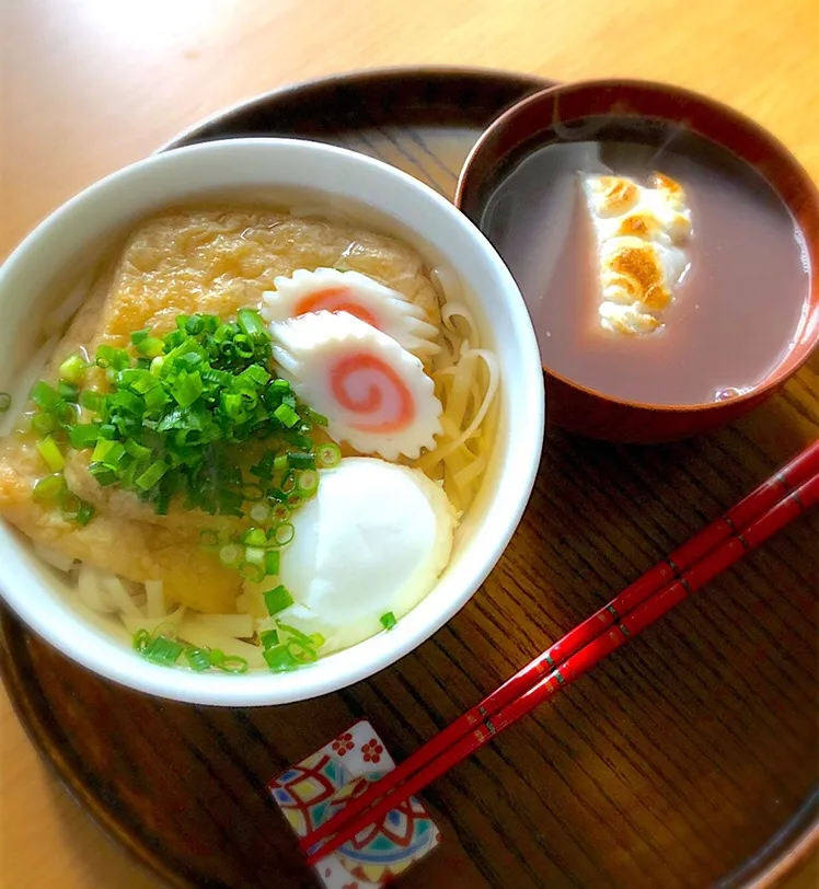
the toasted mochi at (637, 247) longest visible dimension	1.8 inches
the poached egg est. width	2.1 inches
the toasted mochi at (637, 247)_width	1.1 inches
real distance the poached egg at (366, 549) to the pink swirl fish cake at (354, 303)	2.8 inches
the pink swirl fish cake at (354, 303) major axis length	1.9 inches
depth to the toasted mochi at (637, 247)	15.9 inches
